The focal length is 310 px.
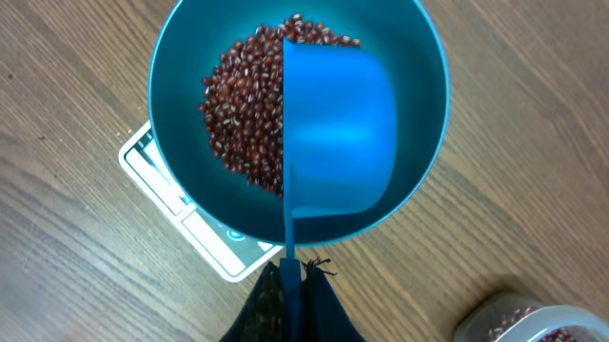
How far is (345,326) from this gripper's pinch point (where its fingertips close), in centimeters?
3.7

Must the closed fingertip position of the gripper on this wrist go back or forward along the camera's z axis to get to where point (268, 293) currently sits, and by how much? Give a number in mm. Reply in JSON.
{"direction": "back", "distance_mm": 23}

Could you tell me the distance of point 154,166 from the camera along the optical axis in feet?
0.849

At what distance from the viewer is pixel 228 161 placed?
21.6cm

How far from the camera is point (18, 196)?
0.902ft

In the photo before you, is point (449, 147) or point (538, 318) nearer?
point (538, 318)

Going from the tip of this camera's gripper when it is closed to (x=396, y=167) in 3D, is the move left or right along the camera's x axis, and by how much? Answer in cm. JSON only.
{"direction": "right", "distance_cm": 6.0}

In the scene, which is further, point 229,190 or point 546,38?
point 546,38

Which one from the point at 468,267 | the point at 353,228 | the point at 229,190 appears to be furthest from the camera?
the point at 468,267

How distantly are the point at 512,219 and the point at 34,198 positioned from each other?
1.429 ft

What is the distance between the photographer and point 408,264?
28.5cm

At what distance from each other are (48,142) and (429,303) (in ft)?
1.238

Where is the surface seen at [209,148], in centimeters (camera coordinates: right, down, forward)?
(-6.3, -1.4, 21.1)

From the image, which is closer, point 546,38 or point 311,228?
point 311,228

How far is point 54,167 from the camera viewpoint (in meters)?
0.273

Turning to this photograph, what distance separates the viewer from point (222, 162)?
0.214 metres

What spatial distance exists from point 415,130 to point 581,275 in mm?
249

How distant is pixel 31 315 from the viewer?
28.4cm

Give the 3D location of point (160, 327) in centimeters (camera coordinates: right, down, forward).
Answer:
(-13.3, 14.8, 28.7)

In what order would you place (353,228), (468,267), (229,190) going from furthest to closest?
(468,267) → (229,190) → (353,228)

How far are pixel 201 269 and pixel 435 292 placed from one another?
0.718 feet

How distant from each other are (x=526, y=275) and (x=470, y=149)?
0.133 m

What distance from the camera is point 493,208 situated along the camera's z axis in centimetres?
28.1

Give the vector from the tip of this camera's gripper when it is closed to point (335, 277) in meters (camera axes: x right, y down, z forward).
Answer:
(0.031, 0.066, 0.190)

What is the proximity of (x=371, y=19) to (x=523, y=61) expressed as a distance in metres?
0.168

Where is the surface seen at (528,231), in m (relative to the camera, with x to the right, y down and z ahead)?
(0.210, 0.057, 0.283)

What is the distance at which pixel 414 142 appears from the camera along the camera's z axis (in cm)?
18.9
